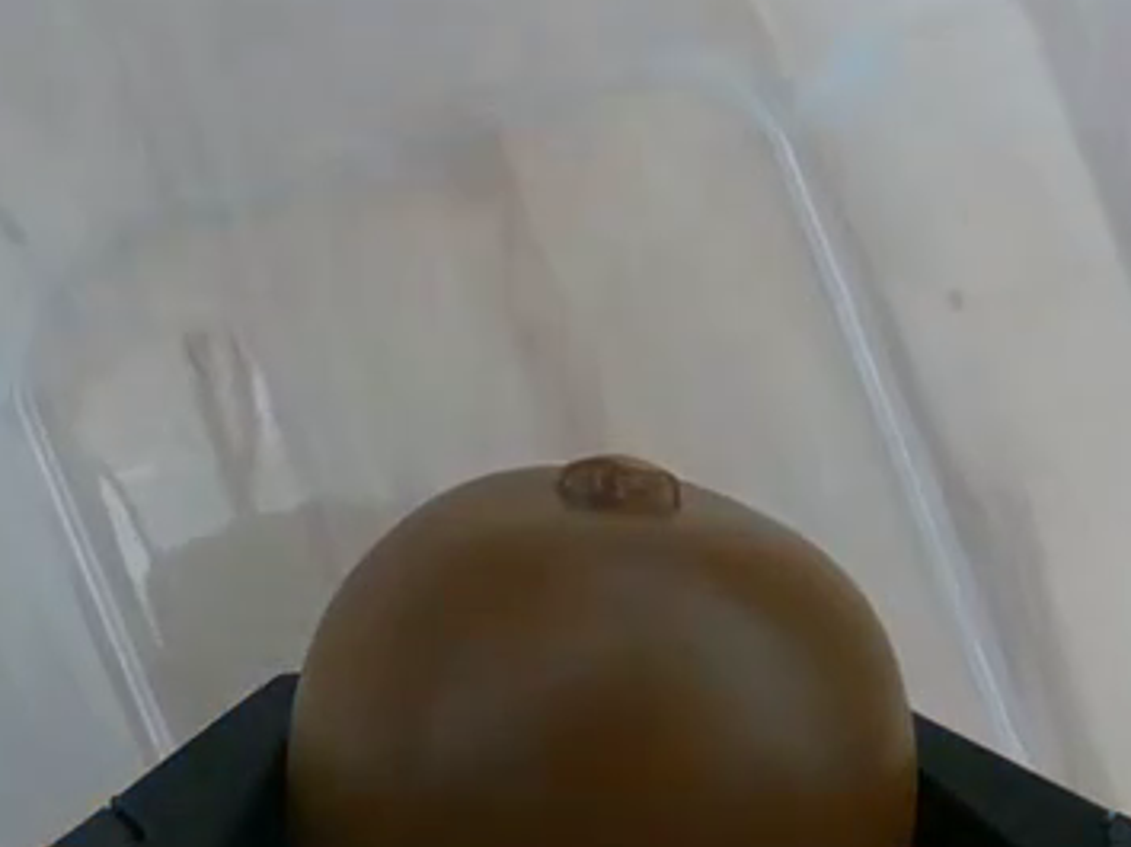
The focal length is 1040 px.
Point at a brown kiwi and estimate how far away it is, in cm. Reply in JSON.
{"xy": [605, 739], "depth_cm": 6.7}
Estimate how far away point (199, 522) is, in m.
0.137
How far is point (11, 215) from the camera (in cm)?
13.3
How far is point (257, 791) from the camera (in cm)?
8.0
